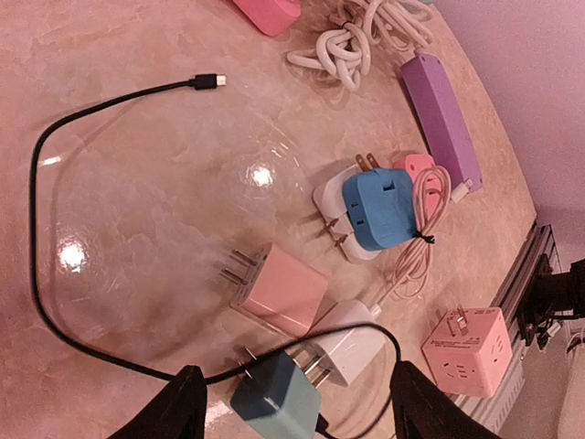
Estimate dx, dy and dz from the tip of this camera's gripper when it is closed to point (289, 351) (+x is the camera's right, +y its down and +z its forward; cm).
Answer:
(-0.4, 3.3, 10.1)

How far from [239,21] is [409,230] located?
0.720 feet

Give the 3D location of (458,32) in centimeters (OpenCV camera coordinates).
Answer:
(35.1, -39.9, 54.6)

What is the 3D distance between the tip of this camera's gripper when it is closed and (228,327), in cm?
9.5

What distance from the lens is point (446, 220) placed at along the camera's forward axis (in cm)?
31.7

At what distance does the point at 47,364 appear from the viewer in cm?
12.3

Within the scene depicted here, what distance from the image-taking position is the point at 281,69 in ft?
0.806

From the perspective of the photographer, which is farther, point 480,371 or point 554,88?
point 554,88

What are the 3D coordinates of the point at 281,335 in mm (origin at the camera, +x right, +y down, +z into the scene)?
(-7, 73, 196)

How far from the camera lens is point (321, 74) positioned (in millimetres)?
268

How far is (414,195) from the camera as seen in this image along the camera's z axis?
22.2 centimetres

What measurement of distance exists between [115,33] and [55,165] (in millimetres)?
107

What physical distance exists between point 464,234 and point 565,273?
0.242m

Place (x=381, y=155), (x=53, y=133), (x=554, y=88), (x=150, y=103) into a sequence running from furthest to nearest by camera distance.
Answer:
(x=554, y=88) > (x=381, y=155) > (x=150, y=103) > (x=53, y=133)

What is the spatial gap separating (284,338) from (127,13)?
259mm

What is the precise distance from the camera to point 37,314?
127 millimetres

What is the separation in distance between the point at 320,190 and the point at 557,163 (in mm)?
580

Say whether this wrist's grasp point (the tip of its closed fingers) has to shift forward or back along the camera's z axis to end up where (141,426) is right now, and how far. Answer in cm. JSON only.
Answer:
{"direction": "back", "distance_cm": 3.6}

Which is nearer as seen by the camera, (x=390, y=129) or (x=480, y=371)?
(x=480, y=371)

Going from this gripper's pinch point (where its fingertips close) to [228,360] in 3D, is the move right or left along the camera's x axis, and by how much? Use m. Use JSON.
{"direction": "left", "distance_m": 0.039}

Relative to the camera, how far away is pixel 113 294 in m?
0.152

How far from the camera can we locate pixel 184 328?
16.7cm

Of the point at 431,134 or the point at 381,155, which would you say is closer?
the point at 381,155

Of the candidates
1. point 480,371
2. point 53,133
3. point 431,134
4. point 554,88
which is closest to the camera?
point 53,133

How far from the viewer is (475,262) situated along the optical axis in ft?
1.096

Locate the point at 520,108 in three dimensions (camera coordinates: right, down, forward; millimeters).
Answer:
(454, -223, 509)

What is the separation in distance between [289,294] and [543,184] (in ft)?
2.094
